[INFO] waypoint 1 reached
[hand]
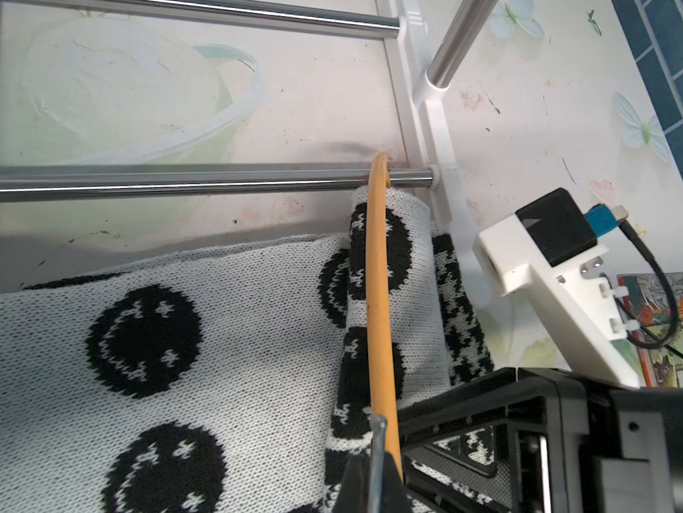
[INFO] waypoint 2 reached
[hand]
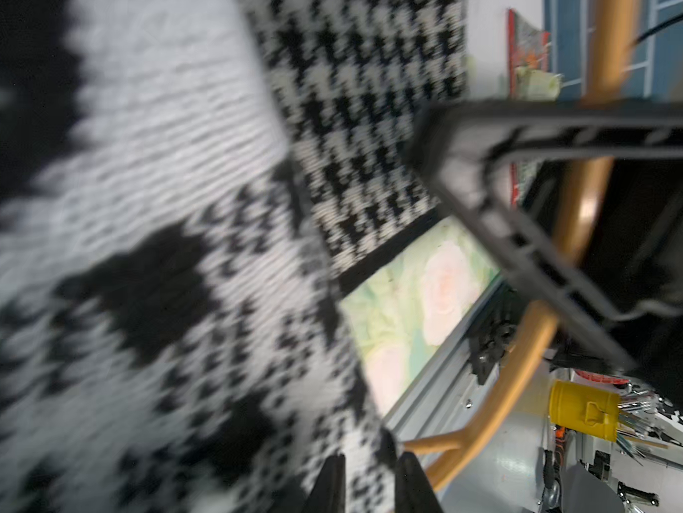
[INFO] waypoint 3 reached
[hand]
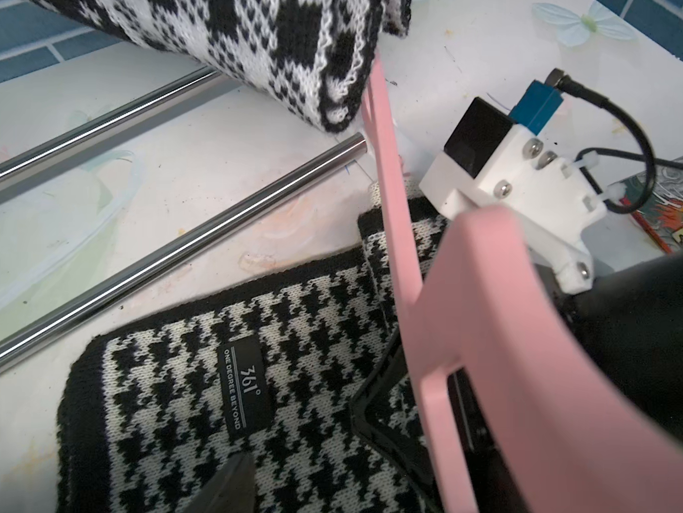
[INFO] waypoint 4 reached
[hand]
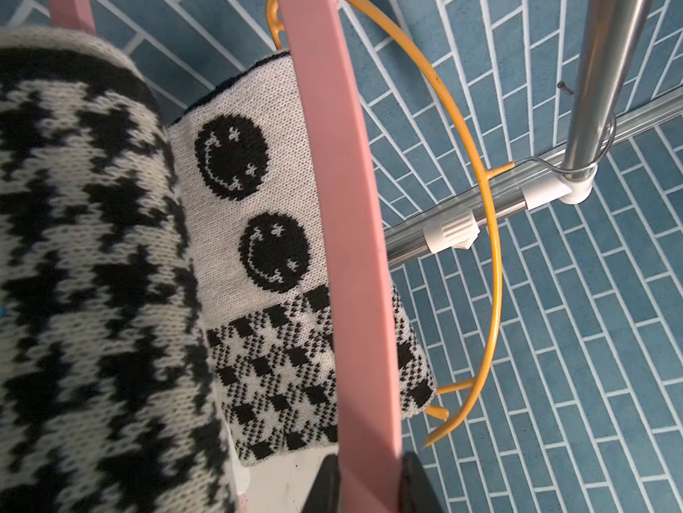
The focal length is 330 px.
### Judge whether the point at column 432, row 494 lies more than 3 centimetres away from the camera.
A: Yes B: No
A

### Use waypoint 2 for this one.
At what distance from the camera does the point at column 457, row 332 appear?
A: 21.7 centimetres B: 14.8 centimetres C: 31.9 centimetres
C

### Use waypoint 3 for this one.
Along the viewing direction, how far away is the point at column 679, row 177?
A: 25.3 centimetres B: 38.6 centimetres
A

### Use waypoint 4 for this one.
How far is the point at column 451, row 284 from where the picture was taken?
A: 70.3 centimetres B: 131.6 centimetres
A

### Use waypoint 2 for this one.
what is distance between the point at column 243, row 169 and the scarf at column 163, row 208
1.8 centimetres

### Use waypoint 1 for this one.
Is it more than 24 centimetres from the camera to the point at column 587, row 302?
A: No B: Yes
A

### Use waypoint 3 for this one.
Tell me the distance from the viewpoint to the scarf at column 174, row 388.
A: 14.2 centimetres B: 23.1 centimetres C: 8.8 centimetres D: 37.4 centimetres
B

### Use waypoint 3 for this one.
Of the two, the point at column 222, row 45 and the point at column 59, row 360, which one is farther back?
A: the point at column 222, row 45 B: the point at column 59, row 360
B

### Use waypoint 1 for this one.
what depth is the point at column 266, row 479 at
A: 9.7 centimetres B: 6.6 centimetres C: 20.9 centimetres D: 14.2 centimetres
C

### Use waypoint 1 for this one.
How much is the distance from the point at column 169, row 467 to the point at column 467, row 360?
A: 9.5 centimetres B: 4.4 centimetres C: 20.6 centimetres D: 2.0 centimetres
C

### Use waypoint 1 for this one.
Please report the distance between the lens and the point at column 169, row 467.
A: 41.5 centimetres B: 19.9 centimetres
B

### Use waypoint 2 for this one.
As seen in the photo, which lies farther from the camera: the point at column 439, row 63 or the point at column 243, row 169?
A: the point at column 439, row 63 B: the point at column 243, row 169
A

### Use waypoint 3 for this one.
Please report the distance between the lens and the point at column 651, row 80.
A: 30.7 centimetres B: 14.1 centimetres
A

